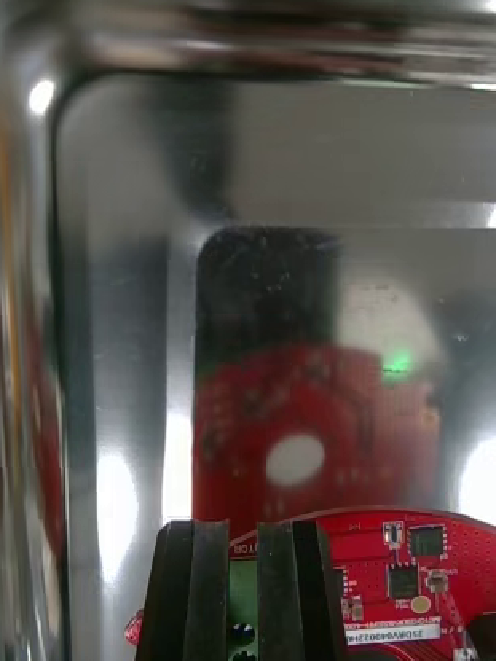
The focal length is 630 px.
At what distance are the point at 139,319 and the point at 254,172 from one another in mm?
40

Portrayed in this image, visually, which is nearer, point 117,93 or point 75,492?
point 117,93

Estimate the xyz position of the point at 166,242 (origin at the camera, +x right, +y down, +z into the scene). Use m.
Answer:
(-0.017, -0.018, 0.130)

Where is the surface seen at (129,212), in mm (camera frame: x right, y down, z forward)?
(-24, -24, 127)

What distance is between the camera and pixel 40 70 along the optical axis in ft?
0.363

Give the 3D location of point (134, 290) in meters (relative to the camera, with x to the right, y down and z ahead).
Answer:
(-0.024, -0.009, 0.133)

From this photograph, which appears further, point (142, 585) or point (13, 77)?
point (142, 585)

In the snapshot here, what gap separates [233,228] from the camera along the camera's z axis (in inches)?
5.10

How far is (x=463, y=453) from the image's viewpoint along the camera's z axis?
0.512 ft

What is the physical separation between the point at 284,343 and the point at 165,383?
2.8cm

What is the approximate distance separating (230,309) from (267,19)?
0.060 m

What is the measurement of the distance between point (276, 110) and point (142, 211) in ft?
0.111

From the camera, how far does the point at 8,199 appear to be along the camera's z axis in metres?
0.119

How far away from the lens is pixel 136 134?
12.1 cm

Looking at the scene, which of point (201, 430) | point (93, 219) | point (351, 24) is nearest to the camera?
point (351, 24)

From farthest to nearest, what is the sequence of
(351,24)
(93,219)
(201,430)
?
(201,430) > (93,219) > (351,24)

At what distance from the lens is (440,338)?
0.144 metres

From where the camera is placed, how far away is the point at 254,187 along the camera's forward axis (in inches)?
4.99

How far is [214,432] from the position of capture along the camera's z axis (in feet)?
0.483

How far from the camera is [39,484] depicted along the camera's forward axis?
5.73 inches

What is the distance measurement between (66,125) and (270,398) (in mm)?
74

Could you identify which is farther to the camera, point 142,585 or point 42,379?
point 142,585

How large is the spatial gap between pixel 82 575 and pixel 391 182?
0.117 metres
